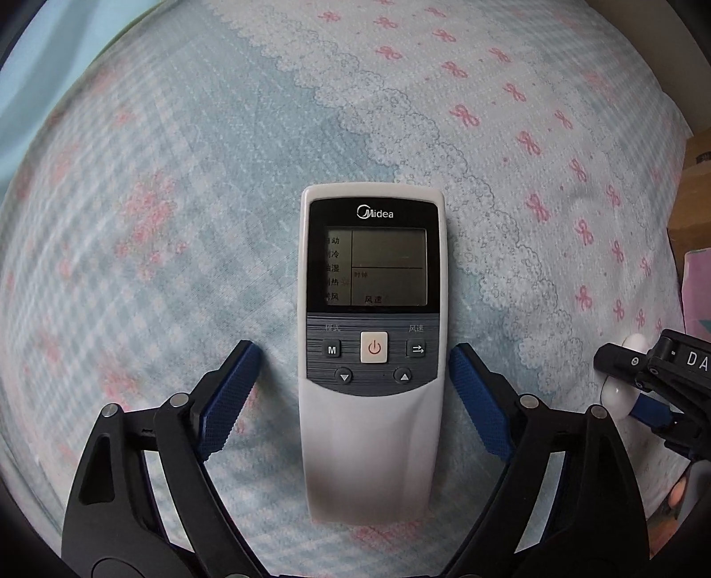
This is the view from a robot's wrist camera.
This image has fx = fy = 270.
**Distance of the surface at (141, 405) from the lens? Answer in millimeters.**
Approx. 104 mm

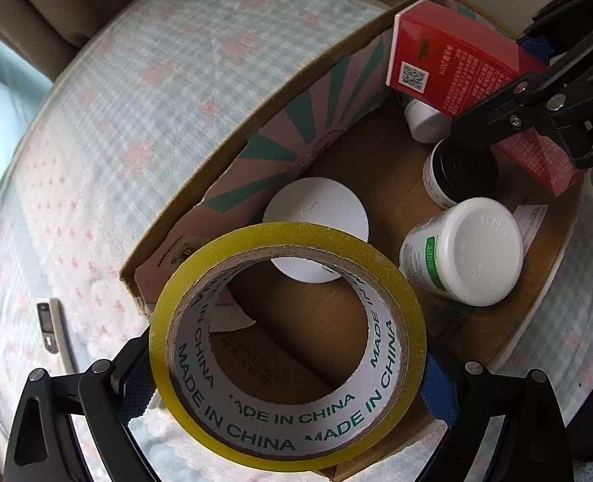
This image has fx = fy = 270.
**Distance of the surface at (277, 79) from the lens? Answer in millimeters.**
Approx. 224 mm

